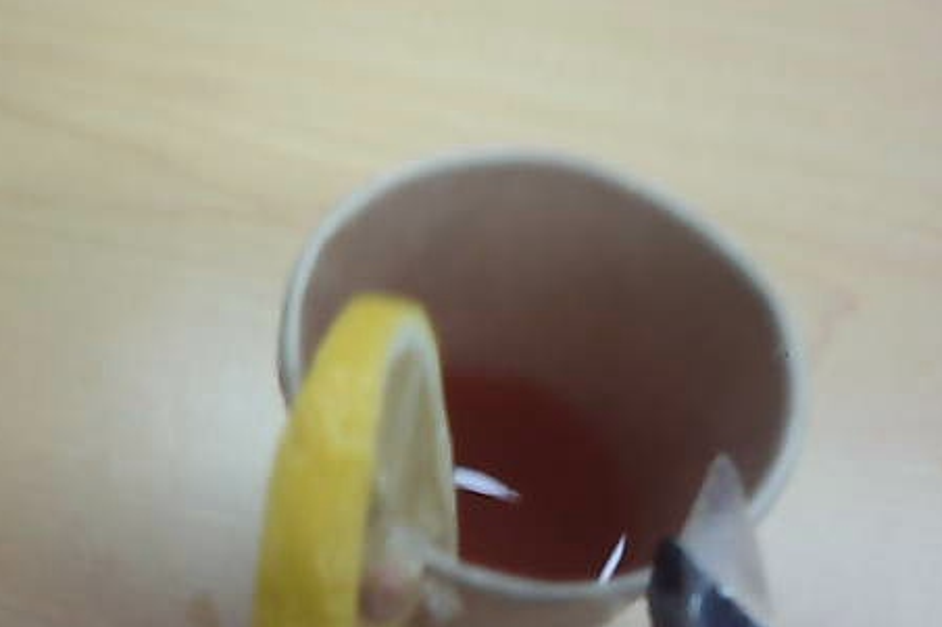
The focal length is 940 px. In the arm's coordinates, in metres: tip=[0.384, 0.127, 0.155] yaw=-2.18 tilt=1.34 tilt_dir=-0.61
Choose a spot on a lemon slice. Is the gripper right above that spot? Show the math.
Lemon slice: pixel (346, 494)
Going straight down, the gripper lands at: (277, 574)
Offset right in the picture: about 0.006 m
Offset up in the picture: about 0.003 m
Picture right, in the arm's axes = (cos(yaw), sin(yaw)) = (cos(-2.18), sin(-2.18)) = (-0.572, -0.820)
Picture up, in the arm's axes = (-sin(yaw), cos(yaw)) = (0.820, -0.572)
Move = offset right * picture right + offset up * picture up = 0.006 * (-0.572, -0.820) + 0.003 * (0.820, -0.572) = (-0.001, -0.007) m
Target = tip + move = (0.384, 0.127) + (-0.001, -0.007) = (0.383, 0.120) m
Length of the move = sqrt((-0.001)^2 + (-0.007)^2) = 0.007 m
Lined up (within 0.02 m)? 0.007 < 0.02, so yes
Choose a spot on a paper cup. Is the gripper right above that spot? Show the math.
Paper cup: pixel (542, 375)
Going straight down, the gripper lands at: (277, 574)
Offset right in the picture: about 0.044 m
Offset up in the picture: about 0.072 m
Picture right, in the arm's axes = (cos(yaw), sin(yaw)) = (cos(-2.18), sin(-2.18)) = (-0.572, -0.820)
Picture up, in the arm's axes = (-sin(yaw), cos(yaw)) = (0.820, -0.572)
Move = offset right * picture right + offset up * picture up = 0.044 * (-0.572, -0.820) + 0.072 * (0.820, -0.572) = (0.034, -0.077) m
Target = tip + move = (0.384, 0.127) + (0.034, -0.077) = (0.418, 0.050) m
Length of the move = sqrt(0.034^2 + (-0.077)^2) = 0.084 m
Lined up (within 0.02 m)? 0.084 >= 0.02, so no
